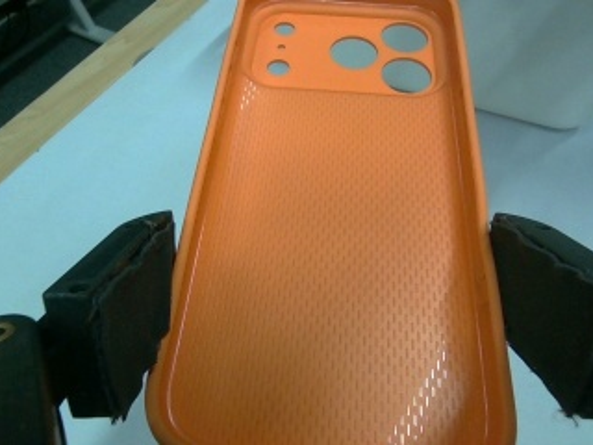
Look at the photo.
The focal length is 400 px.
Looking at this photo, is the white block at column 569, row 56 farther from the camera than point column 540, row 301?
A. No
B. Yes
B.
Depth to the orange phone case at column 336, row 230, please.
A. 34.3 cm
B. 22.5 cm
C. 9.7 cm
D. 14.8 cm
C.
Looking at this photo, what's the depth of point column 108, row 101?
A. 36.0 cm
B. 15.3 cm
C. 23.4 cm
A.
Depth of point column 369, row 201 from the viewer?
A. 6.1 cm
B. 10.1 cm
B.
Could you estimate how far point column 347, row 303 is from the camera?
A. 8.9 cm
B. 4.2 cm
A.
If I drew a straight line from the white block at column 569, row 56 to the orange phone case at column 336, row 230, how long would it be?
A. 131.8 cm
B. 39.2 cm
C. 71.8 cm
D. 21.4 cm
D.
